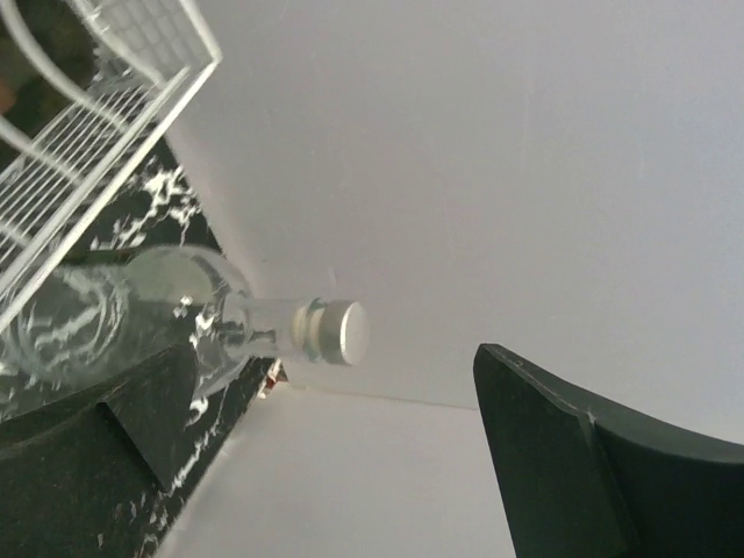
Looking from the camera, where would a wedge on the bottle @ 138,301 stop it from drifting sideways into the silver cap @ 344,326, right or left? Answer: right
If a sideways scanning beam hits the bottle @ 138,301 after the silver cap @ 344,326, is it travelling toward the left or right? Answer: left
